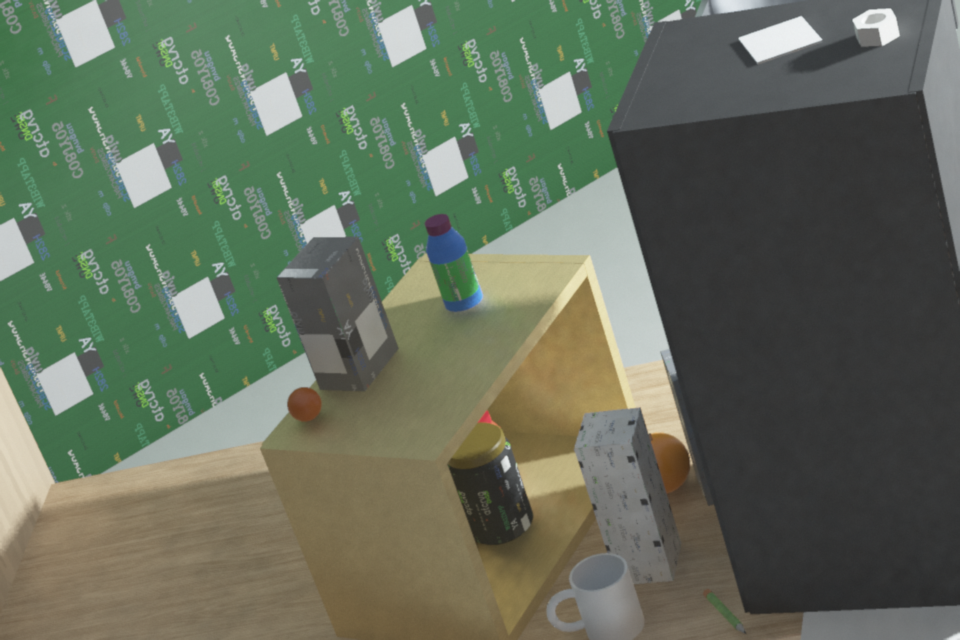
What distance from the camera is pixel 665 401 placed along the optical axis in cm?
287.9

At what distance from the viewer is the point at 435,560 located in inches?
97.75

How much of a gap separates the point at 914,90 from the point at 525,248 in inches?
115.90

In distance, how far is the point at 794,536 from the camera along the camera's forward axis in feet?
7.83

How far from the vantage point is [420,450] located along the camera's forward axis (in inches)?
94.91

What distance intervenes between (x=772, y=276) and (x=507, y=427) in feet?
2.47

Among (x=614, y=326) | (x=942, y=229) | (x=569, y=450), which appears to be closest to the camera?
(x=942, y=229)

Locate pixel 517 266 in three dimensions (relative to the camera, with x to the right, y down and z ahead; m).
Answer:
(0.046, -0.066, 2.700)

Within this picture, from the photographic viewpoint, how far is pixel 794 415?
2.29 meters

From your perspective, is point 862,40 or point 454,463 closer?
point 862,40

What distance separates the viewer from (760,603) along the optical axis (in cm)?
245.3

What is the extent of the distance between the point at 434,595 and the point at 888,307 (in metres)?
0.66

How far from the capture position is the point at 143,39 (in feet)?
14.54

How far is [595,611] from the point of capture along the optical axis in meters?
2.46

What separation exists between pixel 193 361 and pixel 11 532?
1.74 metres

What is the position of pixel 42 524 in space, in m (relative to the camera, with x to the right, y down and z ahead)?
(-0.610, 0.285, 3.061)

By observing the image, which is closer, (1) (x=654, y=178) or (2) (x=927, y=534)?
(1) (x=654, y=178)

